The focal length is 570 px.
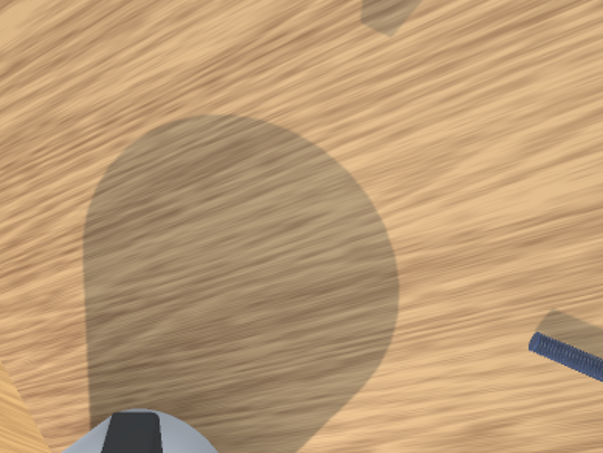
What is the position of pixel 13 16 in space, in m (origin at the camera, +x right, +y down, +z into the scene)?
(-0.091, -0.066, 0.175)

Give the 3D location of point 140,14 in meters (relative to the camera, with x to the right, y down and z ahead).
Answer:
(-0.047, -0.062, 0.166)

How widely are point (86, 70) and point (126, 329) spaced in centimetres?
9.0

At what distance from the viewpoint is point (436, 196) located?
16.1cm

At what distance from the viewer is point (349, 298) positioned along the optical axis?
0.176 meters

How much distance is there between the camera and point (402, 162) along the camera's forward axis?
0.528 feet

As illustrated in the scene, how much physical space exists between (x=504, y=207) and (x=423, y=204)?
0.068ft

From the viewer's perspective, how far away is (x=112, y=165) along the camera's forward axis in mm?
182

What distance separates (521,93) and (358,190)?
4.7 centimetres

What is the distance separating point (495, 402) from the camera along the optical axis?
17.5cm

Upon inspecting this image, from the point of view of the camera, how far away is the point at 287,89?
0.533 feet

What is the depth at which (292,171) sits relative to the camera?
0.169 metres

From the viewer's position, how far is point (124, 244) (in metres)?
0.190
